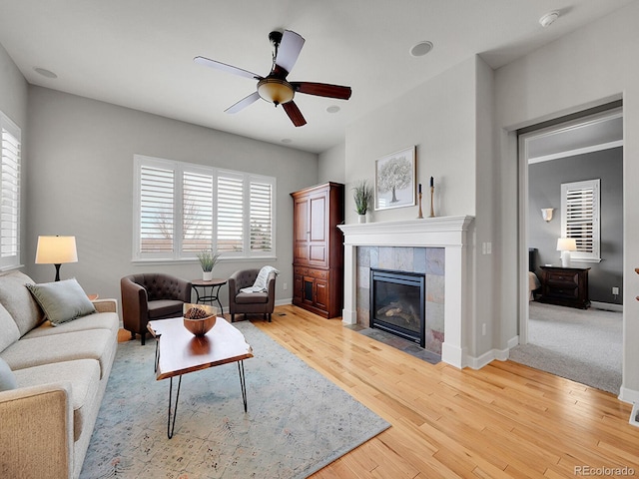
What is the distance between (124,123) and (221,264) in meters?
2.56

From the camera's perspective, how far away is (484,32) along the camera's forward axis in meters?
2.56

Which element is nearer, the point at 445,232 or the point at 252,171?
the point at 445,232

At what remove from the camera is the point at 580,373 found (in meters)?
2.68

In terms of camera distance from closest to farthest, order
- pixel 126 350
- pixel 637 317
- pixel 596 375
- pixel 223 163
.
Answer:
pixel 637 317, pixel 596 375, pixel 126 350, pixel 223 163

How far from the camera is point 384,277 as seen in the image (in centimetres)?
388

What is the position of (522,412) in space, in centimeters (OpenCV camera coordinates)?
(151, 129, 210)

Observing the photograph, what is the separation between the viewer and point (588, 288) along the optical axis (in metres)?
5.30

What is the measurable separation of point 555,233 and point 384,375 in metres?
5.58

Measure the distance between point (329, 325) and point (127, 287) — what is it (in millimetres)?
2744

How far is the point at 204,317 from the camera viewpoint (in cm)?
232

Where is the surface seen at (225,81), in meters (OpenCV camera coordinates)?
(-1.14, -1.91, 3.39)

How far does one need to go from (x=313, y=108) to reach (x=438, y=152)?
6.29 feet

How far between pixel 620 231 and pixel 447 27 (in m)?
5.21

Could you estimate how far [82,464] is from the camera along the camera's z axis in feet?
5.09

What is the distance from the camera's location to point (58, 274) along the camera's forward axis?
3.21 m

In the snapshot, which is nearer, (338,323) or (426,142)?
(426,142)

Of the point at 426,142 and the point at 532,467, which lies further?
the point at 426,142

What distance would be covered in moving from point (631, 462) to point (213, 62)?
379cm

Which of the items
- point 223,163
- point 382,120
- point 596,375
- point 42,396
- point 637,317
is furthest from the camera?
point 223,163

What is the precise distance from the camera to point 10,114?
3041 mm

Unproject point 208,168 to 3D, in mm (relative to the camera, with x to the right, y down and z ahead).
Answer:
(-1912, -1226, 4836)

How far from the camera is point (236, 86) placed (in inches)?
138
